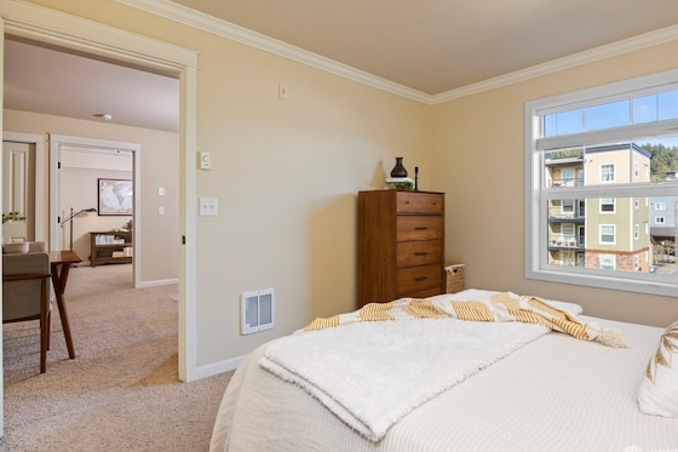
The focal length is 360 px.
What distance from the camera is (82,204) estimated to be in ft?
26.4

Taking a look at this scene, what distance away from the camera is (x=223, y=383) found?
7.81 feet

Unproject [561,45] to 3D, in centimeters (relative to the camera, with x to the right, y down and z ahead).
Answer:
(167, -136, 266)

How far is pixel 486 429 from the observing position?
2.54 ft

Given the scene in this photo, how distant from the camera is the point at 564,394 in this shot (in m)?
0.94

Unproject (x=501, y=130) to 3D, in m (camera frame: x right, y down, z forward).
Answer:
(1.51, -0.89, 3.31)

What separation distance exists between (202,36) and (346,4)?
3.22ft

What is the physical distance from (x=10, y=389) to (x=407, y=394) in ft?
8.74

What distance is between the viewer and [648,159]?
8.64 feet

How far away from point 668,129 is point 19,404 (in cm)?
448

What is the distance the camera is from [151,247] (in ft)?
18.2

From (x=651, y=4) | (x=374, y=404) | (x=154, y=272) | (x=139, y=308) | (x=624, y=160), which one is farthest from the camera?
(x=154, y=272)

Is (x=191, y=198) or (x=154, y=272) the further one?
(x=154, y=272)

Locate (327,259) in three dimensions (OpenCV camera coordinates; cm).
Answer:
(-10, 29, 311)

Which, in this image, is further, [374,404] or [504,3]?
[504,3]

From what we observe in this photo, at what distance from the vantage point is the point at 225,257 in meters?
2.53

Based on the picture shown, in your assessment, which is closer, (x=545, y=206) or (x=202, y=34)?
(x=202, y=34)

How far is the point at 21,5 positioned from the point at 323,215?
2177 mm

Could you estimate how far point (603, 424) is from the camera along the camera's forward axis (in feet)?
2.61

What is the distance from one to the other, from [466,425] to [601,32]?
2.89m

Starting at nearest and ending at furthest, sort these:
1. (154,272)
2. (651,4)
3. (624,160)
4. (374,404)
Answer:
(374,404) → (651,4) → (624,160) → (154,272)

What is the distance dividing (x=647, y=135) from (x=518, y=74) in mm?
1096

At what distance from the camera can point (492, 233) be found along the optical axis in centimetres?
341
